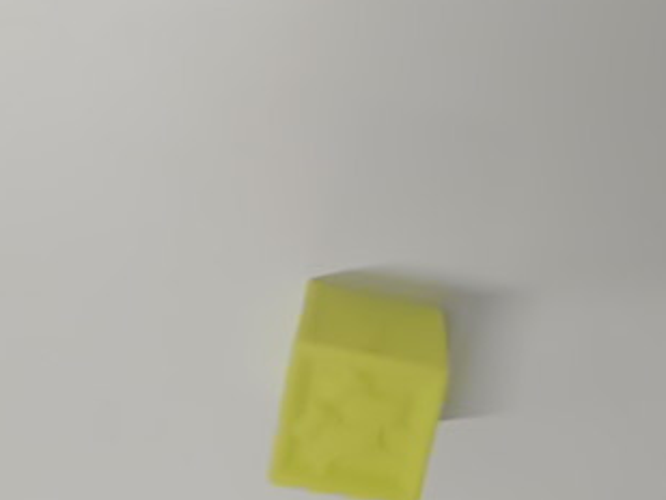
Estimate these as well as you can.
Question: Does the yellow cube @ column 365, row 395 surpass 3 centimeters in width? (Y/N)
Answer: Y

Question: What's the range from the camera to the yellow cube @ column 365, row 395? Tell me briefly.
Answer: Close to 38 centimeters.

